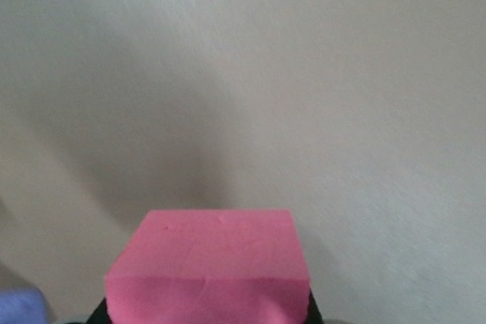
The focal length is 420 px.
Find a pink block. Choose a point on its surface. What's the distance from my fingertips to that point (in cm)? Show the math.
Where the fingertips would meet: pixel (213, 308), depth ≈ 16.4 cm
Pink block: pixel (208, 285), depth ≈ 11.4 cm
Ahead = object depth - fingertip depth = 11.4 - 16.4 = -5.0 cm
Right of the fingertips ≈ 0.2 cm
Down from the fingertips ≈ -2.5 cm
Total distance = √(ahead² + right² + down²) = √((-5.0)² + 0.2² + (-2.5)²) = 5.6 cm
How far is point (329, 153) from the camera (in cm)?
24.0
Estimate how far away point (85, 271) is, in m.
0.253
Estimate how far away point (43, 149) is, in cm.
24.1
